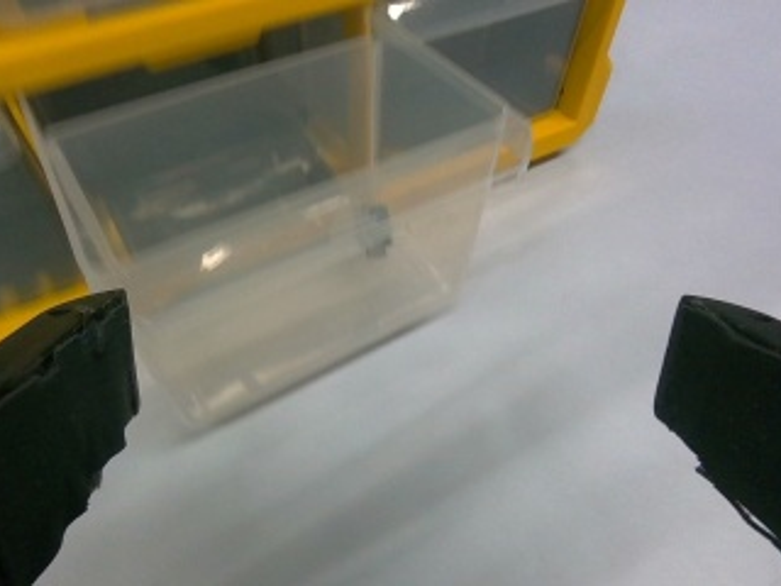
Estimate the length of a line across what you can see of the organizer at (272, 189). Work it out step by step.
True size ≈ 11.3 cm
Opposite edges: (260, 67), (355, 352)
Size in pixels = sqrt((355 - 260)^2 + (352 - 67)^2) = 300 px
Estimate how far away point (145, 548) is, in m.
0.17
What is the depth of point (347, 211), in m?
0.14
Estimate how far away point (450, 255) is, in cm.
20.2
